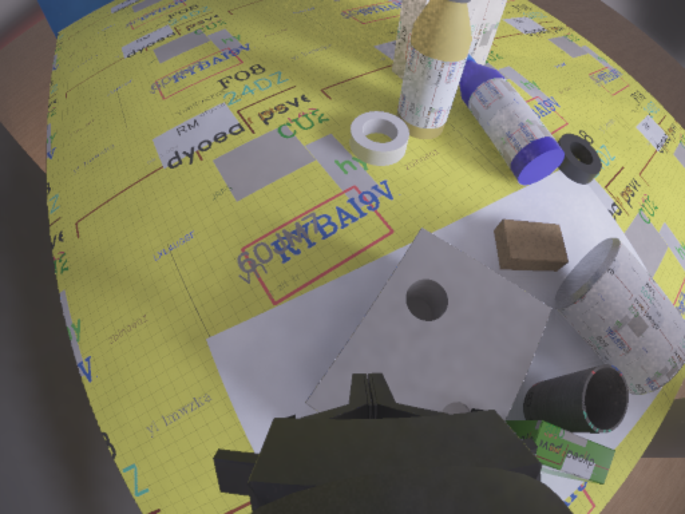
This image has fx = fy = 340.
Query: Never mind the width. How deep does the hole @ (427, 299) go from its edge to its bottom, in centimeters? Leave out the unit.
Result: 3.4
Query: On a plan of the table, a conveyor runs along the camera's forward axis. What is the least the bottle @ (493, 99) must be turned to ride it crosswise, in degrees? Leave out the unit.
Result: 73
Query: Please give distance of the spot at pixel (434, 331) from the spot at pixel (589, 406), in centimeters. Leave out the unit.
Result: 13.4
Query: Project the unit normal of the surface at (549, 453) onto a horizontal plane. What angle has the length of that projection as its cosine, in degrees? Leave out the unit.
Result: 90
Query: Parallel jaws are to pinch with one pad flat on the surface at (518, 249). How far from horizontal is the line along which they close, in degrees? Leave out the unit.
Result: 90
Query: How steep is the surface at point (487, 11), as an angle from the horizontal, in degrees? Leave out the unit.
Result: 90
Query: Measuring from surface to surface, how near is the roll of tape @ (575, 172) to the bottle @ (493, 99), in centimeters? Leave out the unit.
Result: 2.7
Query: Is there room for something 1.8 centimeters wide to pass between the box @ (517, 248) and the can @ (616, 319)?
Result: Nope
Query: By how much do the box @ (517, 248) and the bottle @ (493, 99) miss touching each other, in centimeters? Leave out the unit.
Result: 4.7
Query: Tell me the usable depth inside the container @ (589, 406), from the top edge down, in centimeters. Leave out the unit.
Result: 6.7
